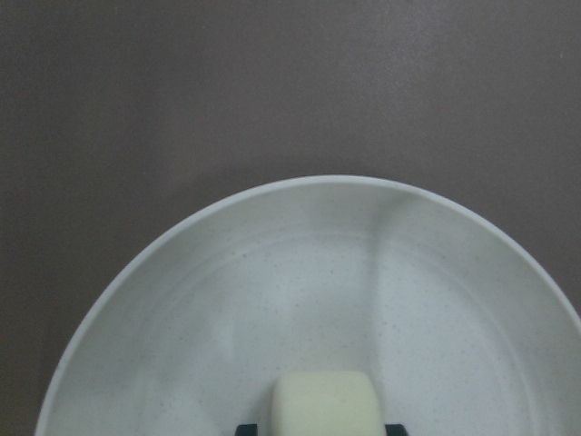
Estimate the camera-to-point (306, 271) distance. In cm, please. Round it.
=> 17
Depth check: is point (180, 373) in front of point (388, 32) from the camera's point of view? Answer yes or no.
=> Yes
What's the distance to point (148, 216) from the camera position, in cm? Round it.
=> 17
